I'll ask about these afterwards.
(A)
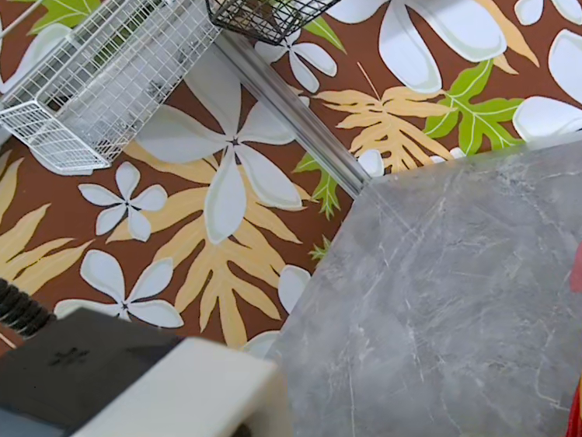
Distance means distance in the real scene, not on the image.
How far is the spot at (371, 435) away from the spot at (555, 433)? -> 8.2 inches
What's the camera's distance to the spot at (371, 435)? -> 20.4 inches
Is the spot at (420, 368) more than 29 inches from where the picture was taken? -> no
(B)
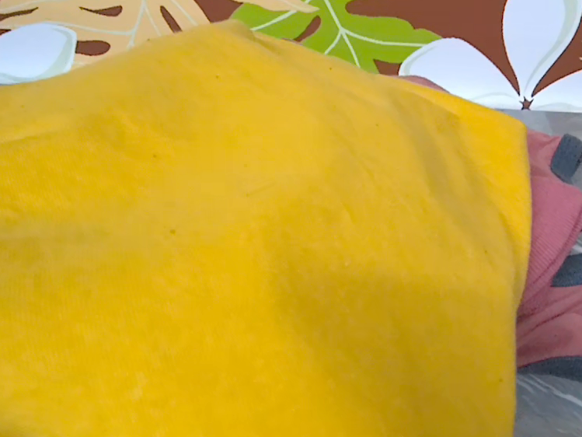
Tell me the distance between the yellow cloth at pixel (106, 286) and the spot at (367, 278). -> 1.9 inches
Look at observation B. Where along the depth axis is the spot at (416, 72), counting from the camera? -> 18.3 inches
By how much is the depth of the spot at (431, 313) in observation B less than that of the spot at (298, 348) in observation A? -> 24.4 inches
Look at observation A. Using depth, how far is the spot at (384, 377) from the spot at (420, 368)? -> 2.0 inches
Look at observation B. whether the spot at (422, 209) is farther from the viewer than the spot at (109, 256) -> yes
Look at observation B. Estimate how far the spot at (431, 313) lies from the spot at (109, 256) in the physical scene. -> 2.6 inches
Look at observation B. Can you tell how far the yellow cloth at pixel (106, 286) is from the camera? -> 4.2 inches
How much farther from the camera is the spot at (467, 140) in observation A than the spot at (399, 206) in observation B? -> 23.1 inches
